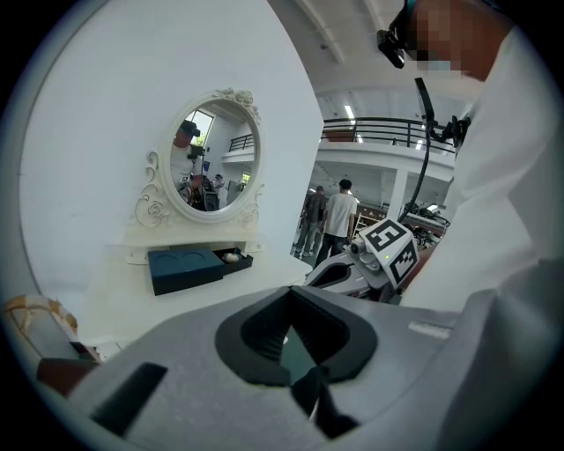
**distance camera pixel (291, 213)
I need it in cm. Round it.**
I'd estimate 123 centimeters.

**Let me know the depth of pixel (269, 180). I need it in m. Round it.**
Roughly 0.89 meters.

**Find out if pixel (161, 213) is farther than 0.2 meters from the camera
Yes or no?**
Yes.

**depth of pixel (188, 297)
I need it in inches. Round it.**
It's about 13 inches away.

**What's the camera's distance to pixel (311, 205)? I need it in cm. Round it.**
The depth is 285 centimeters.

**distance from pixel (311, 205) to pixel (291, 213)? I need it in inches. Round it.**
Approximately 68 inches.

